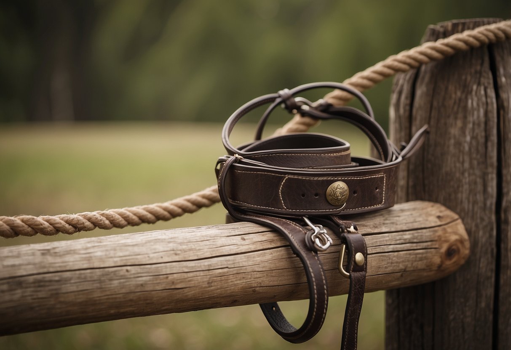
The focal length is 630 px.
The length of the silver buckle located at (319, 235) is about 3.5 centimeters.
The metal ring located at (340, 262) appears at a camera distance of 58.0 centimeters.
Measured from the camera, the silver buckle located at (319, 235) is 57.4 centimeters away.
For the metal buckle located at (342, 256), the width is 2.4 centimeters.
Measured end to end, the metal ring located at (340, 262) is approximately 4.6 centimeters.
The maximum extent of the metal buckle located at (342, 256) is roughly 4.7 centimeters.
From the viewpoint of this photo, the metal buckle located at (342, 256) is 57.8 centimeters away.
